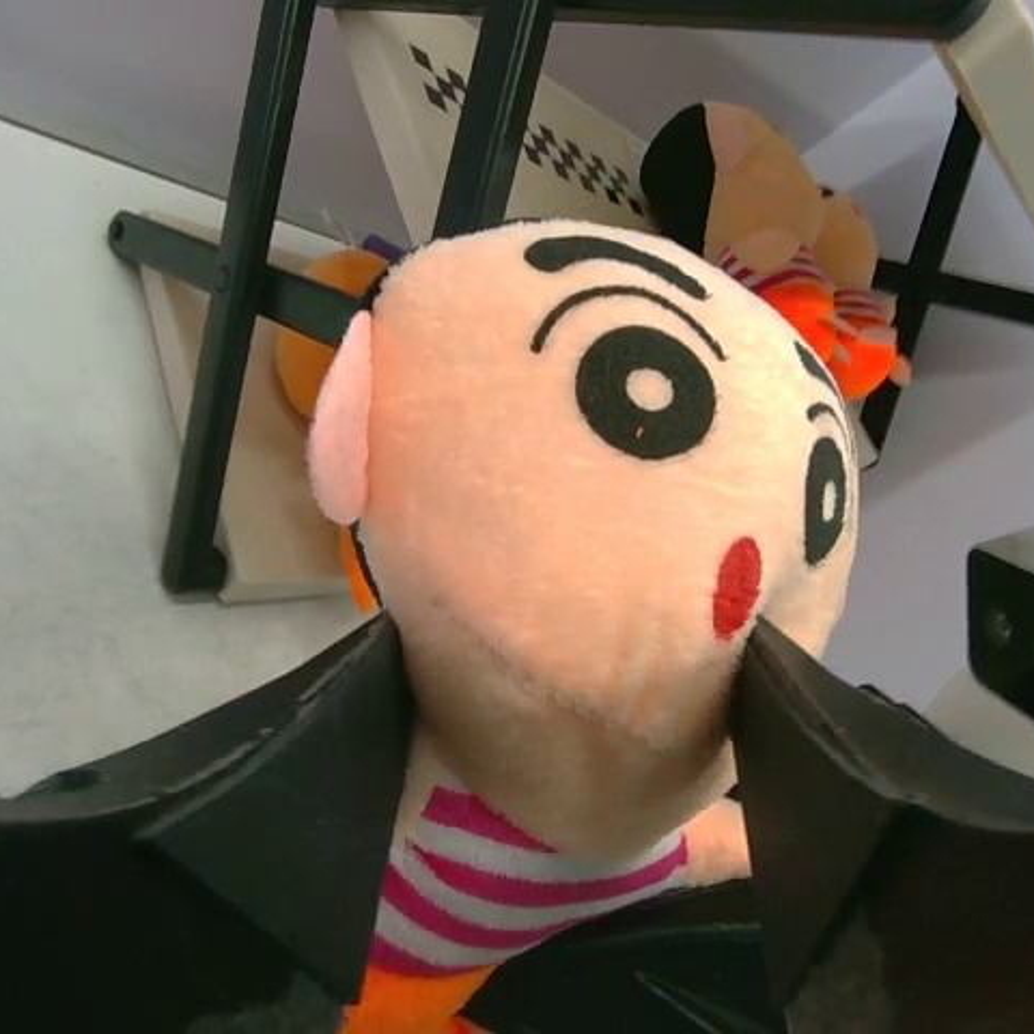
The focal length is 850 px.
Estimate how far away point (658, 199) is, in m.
0.528
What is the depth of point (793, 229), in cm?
50.6
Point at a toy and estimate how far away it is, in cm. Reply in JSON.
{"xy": [582, 451], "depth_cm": 11.6}
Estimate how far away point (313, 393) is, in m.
0.491
